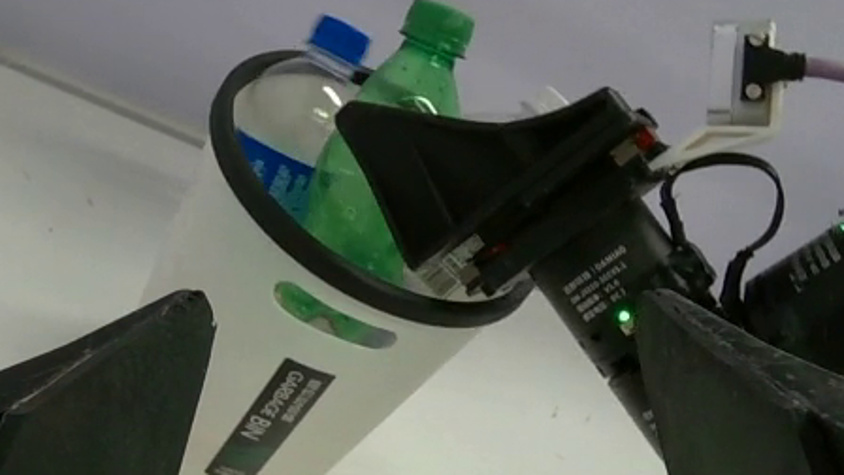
**Question:** How far forward, along the gripper's axis, is the white cylindrical plastic bin located at (291, 396) from the tips of the jaws?
(1) 16 inches
(2) 6 inches
(3) 9 inches
(4) 3 inches
**Answer:** (4)

**Question:** What is the fingertip distance to the deep blue label located at (283, 174)?
(1) 5 inches
(2) 10 inches
**Answer:** (2)

**Question:** From the camera, how far is the blue-capped bottle located at (287, 108)?
(1) 34 inches
(2) 17 inches
(3) 66 inches
(4) 128 inches
**Answer:** (2)

**Question:** quick check: the white cylindrical plastic bin located at (291, 396) left or right of the tool tip
(1) right
(2) left
**Answer:** (2)

